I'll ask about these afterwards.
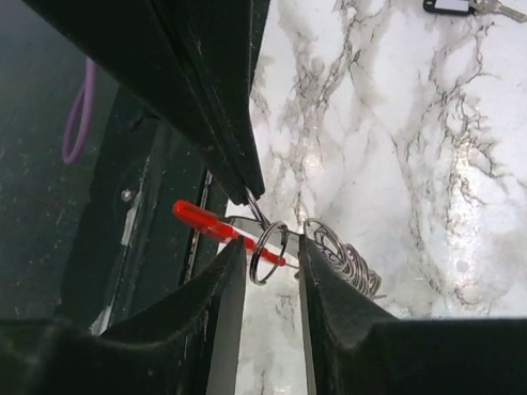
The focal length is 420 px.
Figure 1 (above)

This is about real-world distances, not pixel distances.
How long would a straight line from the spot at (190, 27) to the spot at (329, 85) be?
That's roughly 326 millimetres.

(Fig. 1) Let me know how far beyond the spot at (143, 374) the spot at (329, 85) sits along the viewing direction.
Roughly 344 millimetres.

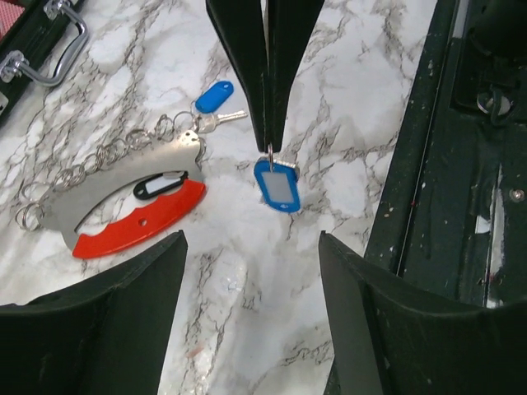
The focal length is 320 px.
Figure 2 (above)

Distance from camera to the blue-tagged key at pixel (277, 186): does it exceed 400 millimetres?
No.

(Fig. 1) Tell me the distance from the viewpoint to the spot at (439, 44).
Roughly 371 millimetres from the viewpoint.

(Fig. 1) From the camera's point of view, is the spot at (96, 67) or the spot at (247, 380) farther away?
It's the spot at (96, 67).

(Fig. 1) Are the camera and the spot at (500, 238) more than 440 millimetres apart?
No.

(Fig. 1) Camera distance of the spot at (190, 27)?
It's about 85 millimetres away.

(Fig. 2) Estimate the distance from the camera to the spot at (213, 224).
I'd say 268 millimetres.

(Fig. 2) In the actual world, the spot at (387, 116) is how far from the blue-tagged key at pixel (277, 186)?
Around 191 millimetres.

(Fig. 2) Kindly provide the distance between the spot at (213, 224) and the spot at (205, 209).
That's roughly 16 millimetres.

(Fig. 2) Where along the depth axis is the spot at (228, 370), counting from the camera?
Estimated at 219 millimetres.

